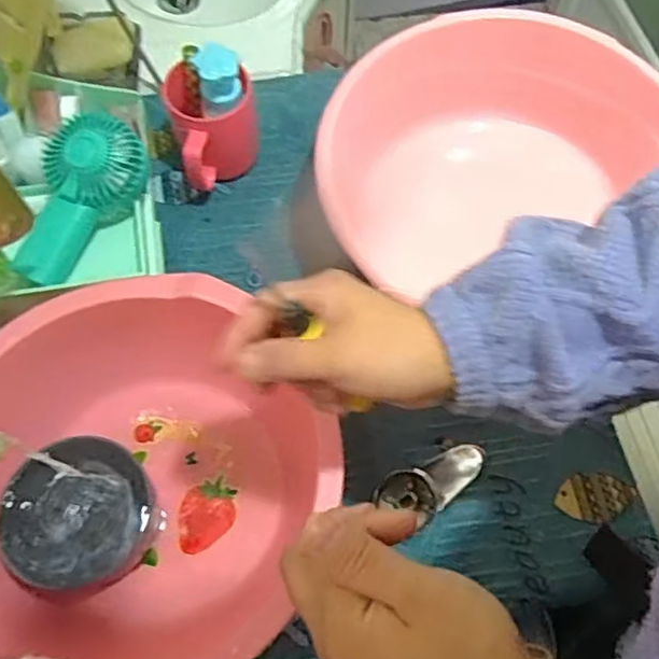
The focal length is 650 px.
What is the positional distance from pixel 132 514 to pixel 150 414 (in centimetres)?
9.2

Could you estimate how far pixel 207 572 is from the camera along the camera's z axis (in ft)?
1.734

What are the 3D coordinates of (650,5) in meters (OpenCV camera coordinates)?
(0.673, -0.677, 1.308)

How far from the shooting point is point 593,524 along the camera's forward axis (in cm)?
54.6

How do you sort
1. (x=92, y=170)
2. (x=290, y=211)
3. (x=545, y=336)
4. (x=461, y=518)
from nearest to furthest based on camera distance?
(x=545, y=336) → (x=92, y=170) → (x=461, y=518) → (x=290, y=211)

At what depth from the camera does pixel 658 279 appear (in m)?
0.308

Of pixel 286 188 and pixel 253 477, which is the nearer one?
pixel 253 477

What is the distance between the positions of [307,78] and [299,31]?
14.8cm

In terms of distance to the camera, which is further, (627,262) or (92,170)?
(92,170)

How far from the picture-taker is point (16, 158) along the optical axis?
21.37 inches

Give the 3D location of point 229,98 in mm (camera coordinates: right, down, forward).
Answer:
(-92, -214, 601)

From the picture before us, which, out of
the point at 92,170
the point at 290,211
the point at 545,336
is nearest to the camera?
the point at 545,336

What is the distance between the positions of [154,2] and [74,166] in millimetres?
647

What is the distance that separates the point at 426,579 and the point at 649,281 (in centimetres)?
17.5

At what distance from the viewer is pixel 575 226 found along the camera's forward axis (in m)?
0.370

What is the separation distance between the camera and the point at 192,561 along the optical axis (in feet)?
1.758

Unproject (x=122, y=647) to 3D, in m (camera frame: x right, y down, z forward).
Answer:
(-0.147, 0.226, 0.482)

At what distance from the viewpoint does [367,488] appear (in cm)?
57.5

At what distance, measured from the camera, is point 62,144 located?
0.500 m

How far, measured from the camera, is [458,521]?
551mm

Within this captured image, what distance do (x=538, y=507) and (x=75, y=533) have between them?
0.370 meters

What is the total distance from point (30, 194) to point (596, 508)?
0.540 m
